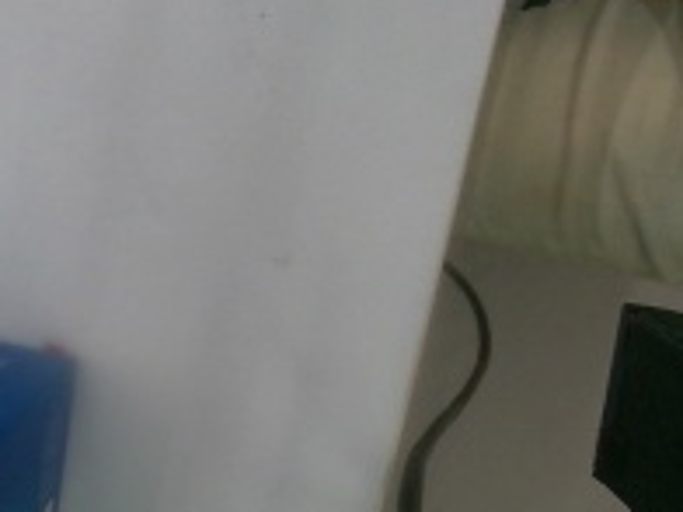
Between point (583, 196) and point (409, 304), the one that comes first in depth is point (409, 304).
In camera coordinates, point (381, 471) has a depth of 32.8 cm.
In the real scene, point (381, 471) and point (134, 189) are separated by 15.9 cm, point to point.
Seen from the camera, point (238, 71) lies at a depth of 30.0 cm.
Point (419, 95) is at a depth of 30.8 cm.
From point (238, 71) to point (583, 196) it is 23.0 cm.
